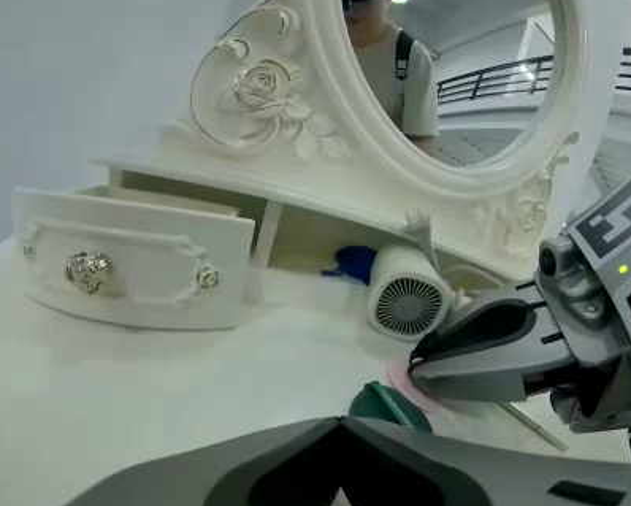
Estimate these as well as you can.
distance from the vanity drawer located at [137, 257] to the point at [465, 91] is roughly 5433 millimetres
The thin stick located at [531, 422] is at a depth of 126 millimetres.
Looking at the point at [332, 327] and the compact located at [389, 406], what sits nearer the lens is the compact located at [389, 406].
Along the camera's viewing axis, the vanity drawer located at [137, 257] is 120 millimetres out.
The estimated distance from the thin stick located at [531, 422] to the point at [539, 433] is 16 millimetres.
The direct distance between the point at [438, 248] and the compact located at [389, 406] works out to 194 millimetres.
The point at [195, 419] lies at a distance from the point at [489, 124] of about 4502 millimetres.
